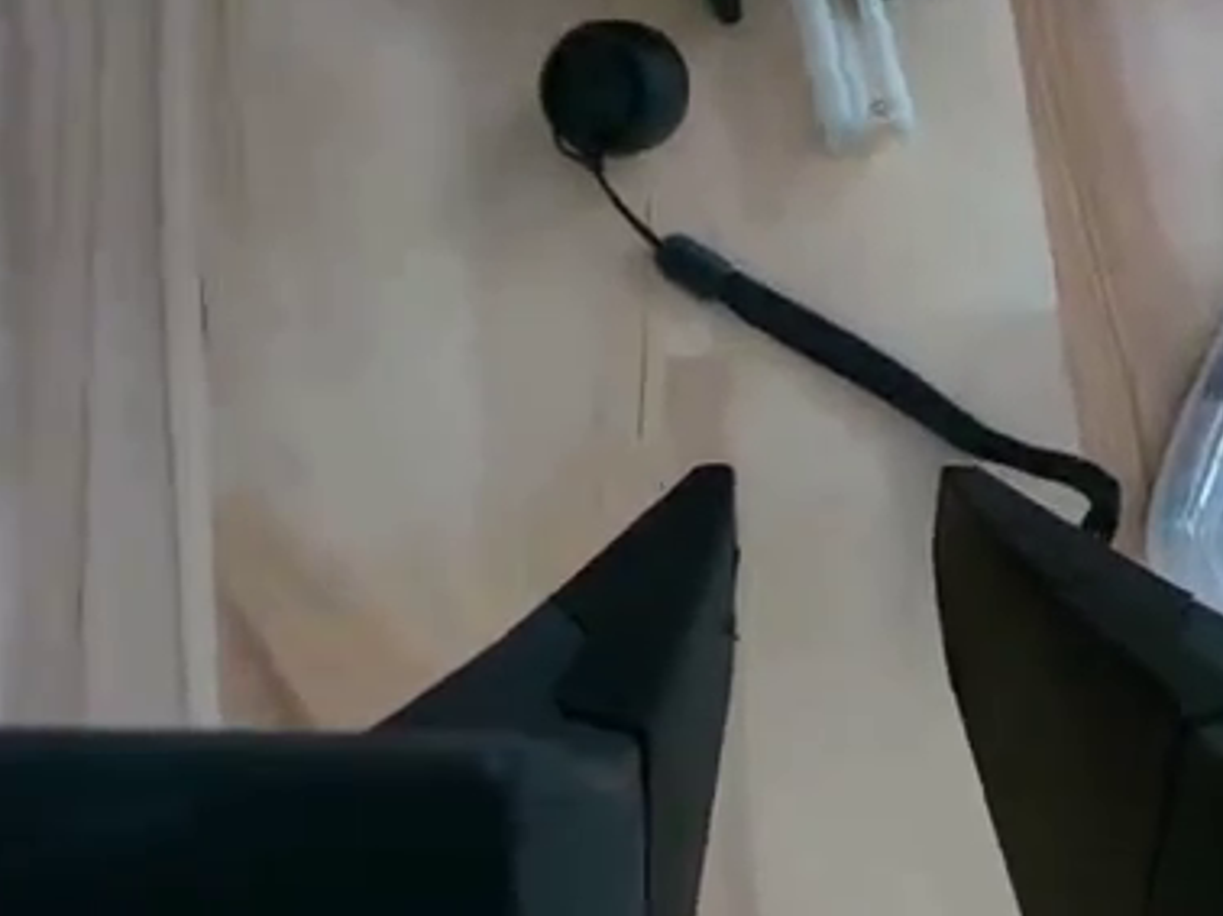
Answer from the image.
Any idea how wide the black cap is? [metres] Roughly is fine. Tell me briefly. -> Probably around 0.03 m.
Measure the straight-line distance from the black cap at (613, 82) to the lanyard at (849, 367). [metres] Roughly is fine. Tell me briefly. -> The distance is about 0.08 m.
